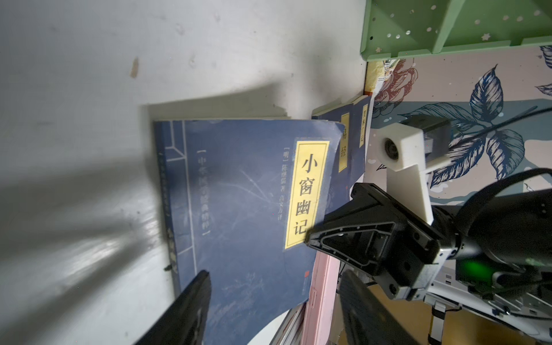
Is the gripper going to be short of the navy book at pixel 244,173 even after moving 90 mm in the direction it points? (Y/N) N.
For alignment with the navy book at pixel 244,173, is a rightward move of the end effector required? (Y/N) N.
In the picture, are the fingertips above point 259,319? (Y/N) Y.
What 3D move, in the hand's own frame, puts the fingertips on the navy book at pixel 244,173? Left by 18 mm, up by 29 mm and forward by 49 mm.
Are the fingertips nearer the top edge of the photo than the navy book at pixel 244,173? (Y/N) N.
